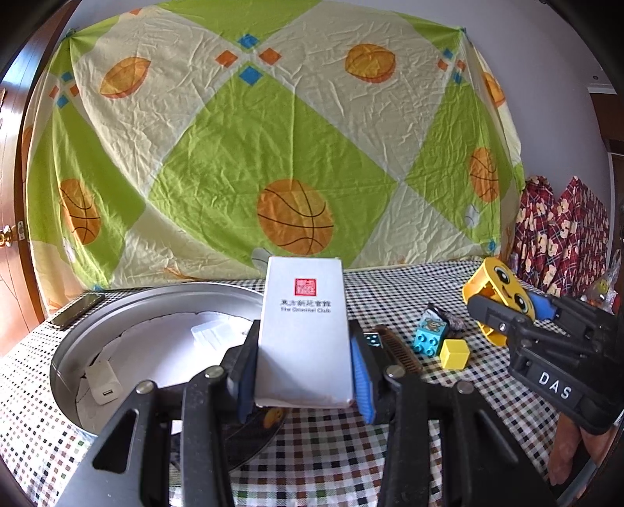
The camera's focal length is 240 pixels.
Prompt: Could you tell me whether the white box @ [304, 351] would fit into a gap 8 cm wide?
Response: Yes

Prompt: distance the white box @ [304, 351] and the round metal tray @ [109, 321]
[cm] Leave out the unit.
Response: 30.5

